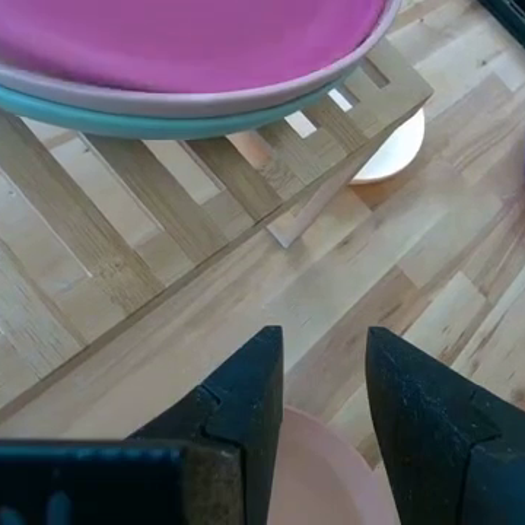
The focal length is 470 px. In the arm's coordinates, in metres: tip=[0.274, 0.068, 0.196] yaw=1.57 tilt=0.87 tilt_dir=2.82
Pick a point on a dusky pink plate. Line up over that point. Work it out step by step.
Dusky pink plate: pixel (98, 99)
Spot straight below the gripper: (185, 442)
Error right in the picture ≈ -0.062 m
Error up in the picture ≈ 0.063 m
Picture right, in the arm's axes = (cos(yaw), sin(yaw)) = (cos(1.57), sin(1.57)) = (0.001, 1.000)
Picture up, in the arm's axes = (-sin(yaw), cos(yaw)) = (-1.000, 0.001)
Move = error right × picture right + error up × picture up = -0.062 × (0.001, 1.000) + 0.063 × (-1.000, 0.001) = (-0.063, -0.062) m
Target = tip + move = (0.274, 0.068) + (-0.063, -0.062) = (0.211, 0.006) m
Distance to move = √((-0.063)² + (-0.062)²) = 0.088 m
Lined up before moving (within 0.02 m)? 0.088 ≥ 0.02, so no
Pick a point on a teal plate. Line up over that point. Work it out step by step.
Teal plate: pixel (127, 126)
Spot straight below the gripper: (185, 442)
Error right in the picture ≈ -0.054 m
Error up in the picture ≈ 0.064 m
Picture right, in the arm's axes = (cos(yaw), sin(yaw)) = (cos(1.57), sin(1.57)) = (0.001, 1.000)
Picture up, in the arm's axes = (-sin(yaw), cos(yaw)) = (-1.000, 0.001)
Move = error right × picture right + error up × picture up = -0.054 × (0.001, 1.000) + 0.064 × (-1.000, 0.001) = (-0.064, -0.054) m
Target = tip + move = (0.274, 0.068) + (-0.064, -0.054) = (0.210, 0.014) m
Distance to move = √((-0.064)² + (-0.054)²) = 0.084 m
Lined up before moving (within 0.02 m)? 0.084 ≥ 0.02, so no
